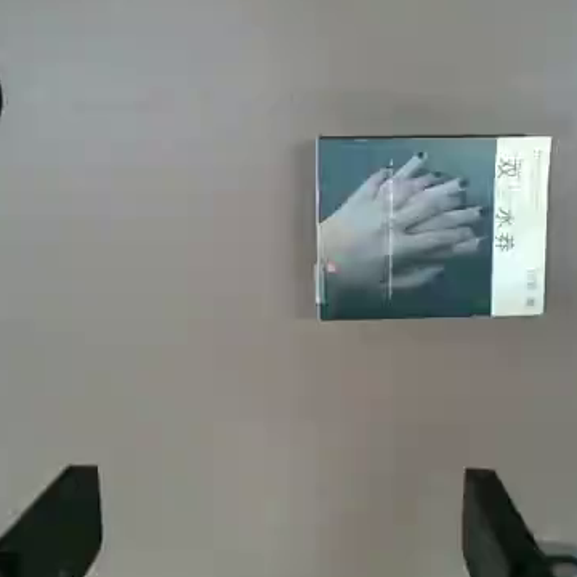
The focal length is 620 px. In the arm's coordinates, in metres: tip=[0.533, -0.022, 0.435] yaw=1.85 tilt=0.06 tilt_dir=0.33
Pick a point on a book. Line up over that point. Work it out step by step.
Book: pixel (431, 223)
Going straight down, the gripper lands at: (315, 249)
Error right in the image: about 0.105 m
Error up in the image: about 0.022 m
Image right, in the arm's axes = (cos(yaw), sin(yaw)) = (cos(1.85), sin(1.85)) = (-0.276, 0.961)
Image up, in the arm's axes = (-sin(yaw), cos(yaw)) = (-0.961, -0.276)
Move = error right * image right + error up * image up = 0.105 * (-0.276, 0.961) + 0.022 * (-0.961, -0.276) = (-0.050, 0.095) m
New position = tip + move = (0.533, -0.022) + (-0.050, 0.095) = (0.483, 0.073) m
Distance to move = sqrt((-0.050)^2 + 0.095^2) = 0.107 m
Lined up already (within 0.02 m)? 0.107 >= 0.02, so no
